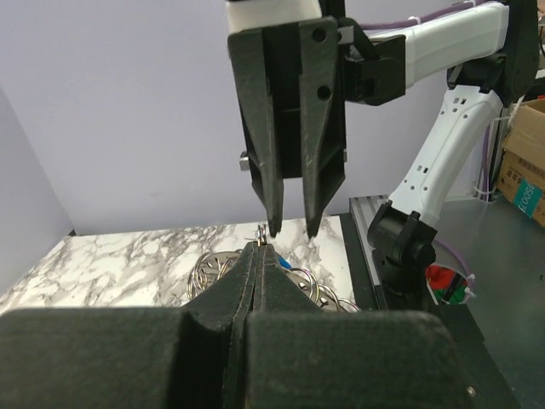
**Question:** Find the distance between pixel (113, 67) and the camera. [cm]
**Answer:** Approx. 68.9 cm.

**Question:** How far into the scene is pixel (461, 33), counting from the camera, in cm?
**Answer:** Approx. 36.3 cm.

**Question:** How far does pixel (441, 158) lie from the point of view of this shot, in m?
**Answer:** Approx. 0.445 m.

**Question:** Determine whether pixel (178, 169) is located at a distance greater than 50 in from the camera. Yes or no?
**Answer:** No.

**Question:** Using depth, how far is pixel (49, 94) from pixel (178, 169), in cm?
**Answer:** Approx. 31.7 cm.

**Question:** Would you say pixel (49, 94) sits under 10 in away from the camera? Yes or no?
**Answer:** No.

